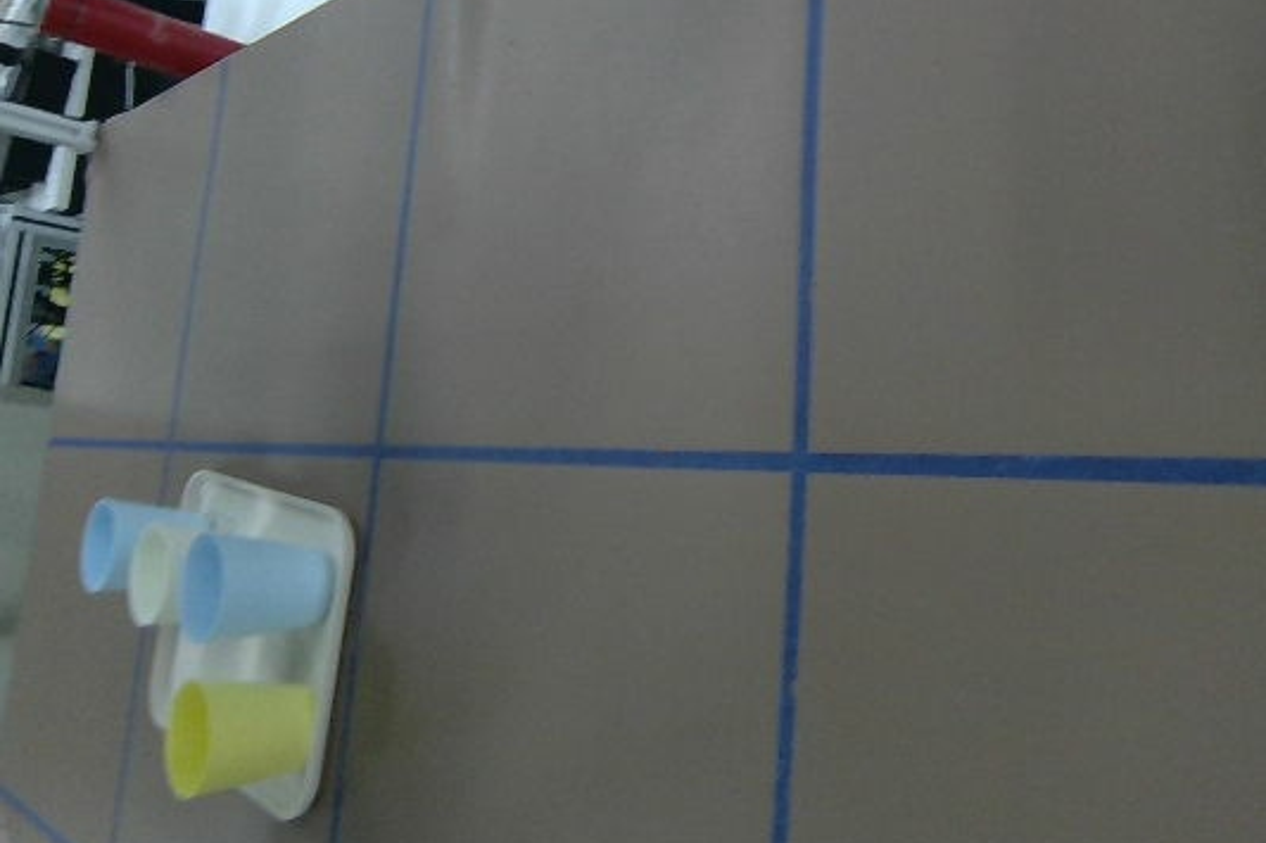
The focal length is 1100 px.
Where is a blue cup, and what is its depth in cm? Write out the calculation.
Location: (245, 585)
Endpoints: (181, 588), (331, 588)
Apparent size = 331 − 181 = 150 px
Physical size ≈ 10.3 cm
Distance = focal length × physical size / apparent size = 1100 × 10.3 / 150 = 75.5 cm
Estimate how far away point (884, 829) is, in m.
0.456
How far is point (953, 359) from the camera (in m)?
0.473
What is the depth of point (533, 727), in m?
0.620
